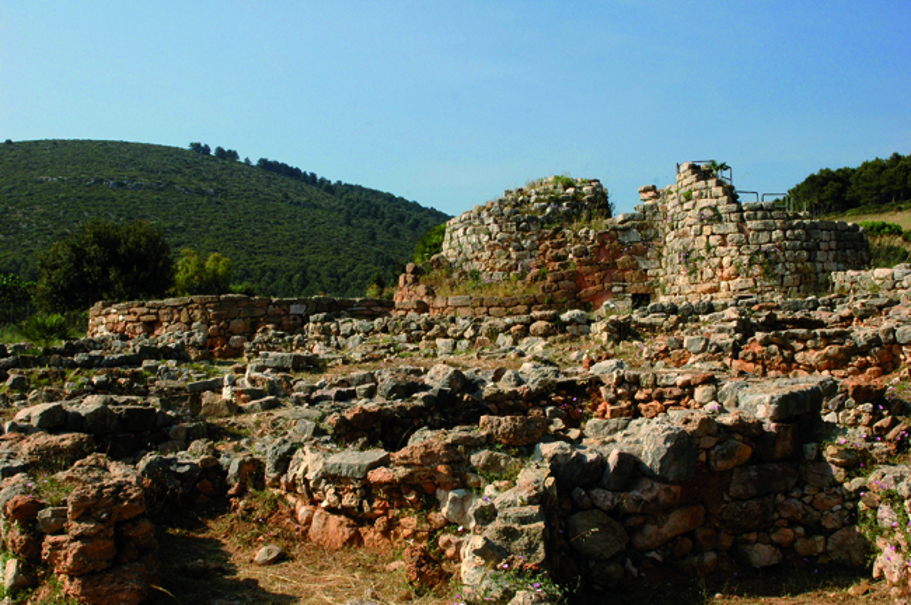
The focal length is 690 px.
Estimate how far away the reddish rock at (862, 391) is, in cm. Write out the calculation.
Edges: (844, 386), (886, 386)
Real size ≈ 33.3 cm
Apparent size = 886 - 844 = 42 px
Depth = focal length × real size / apparent size = 690 × 33.3 / 42 = 547.1 cm
